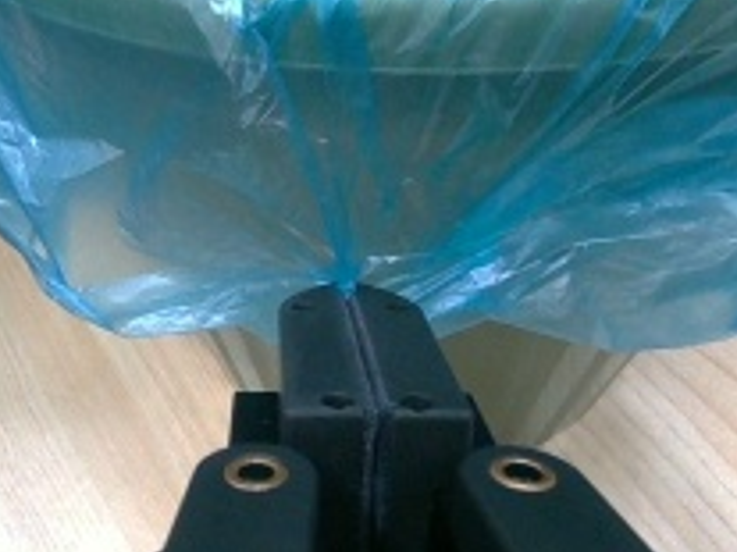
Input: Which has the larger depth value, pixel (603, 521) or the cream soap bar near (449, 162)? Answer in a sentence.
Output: I don't see the cream soap bar anywhere in the frame.
Input: What's the distance from my viewpoint to pixel (379, 108)? In mm, please. Tell me briefly.
Output: The camera is separated from pixel (379, 108) by 95 mm.
Input: Which one is farther, camera-wise: the small bin near (553, 375) or pixel (243, 94)? Answer in a sentence.
Output: In this photo, of the small bin near (553, 375) and pixel (243, 94), the more distant one is the small bin near (553, 375).
